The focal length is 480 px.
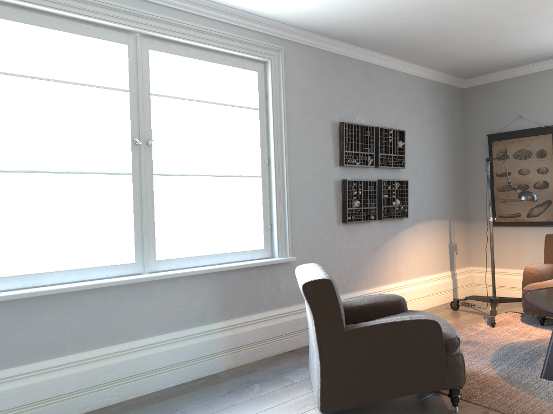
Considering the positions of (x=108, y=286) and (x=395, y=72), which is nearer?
(x=108, y=286)

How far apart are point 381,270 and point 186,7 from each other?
309cm

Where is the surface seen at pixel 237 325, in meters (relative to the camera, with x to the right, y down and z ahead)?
(-0.30, 0.93, 3.66)

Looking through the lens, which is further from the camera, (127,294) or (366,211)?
(366,211)

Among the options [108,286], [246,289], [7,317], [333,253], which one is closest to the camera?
[7,317]

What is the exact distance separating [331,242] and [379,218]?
74 centimetres

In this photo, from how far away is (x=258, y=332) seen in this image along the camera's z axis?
3.77 m

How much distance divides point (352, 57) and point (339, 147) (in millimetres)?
931

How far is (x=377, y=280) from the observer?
4870 mm

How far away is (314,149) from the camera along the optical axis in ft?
14.2

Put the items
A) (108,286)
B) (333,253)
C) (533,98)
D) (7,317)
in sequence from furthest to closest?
(533,98), (333,253), (108,286), (7,317)

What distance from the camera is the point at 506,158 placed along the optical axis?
574cm

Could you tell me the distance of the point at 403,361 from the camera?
2617 mm

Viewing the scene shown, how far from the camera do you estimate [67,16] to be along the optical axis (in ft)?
9.76

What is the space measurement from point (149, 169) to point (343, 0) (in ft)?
6.31

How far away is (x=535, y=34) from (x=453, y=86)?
1.52 m

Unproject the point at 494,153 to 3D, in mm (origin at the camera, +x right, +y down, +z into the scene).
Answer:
(2657, -611, 5840)

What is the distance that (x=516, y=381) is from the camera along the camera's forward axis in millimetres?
3080

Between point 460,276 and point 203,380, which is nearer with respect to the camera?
point 203,380

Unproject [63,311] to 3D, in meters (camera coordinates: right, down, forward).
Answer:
(-1.27, 0.65, 2.86)

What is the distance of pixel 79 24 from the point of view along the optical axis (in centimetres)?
301

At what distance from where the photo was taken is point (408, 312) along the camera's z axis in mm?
3242

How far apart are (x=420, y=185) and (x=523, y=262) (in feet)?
5.17
